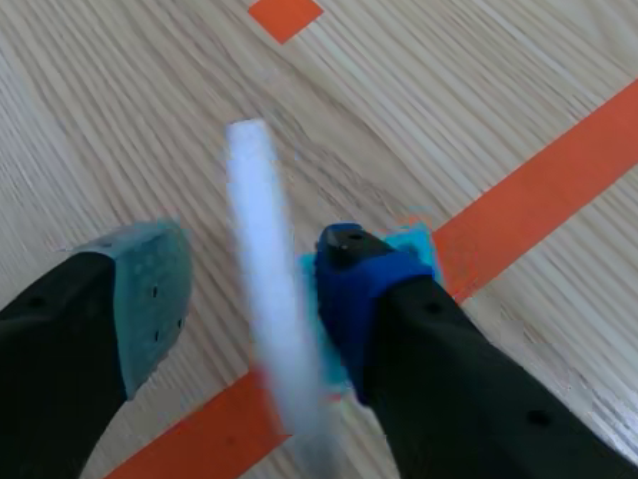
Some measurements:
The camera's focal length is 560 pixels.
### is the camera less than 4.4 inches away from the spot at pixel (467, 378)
Yes

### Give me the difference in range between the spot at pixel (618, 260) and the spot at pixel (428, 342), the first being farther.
3.0 inches

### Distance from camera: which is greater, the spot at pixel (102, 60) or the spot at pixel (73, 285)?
The spot at pixel (102, 60)

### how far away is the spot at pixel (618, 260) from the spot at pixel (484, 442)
4.4 inches

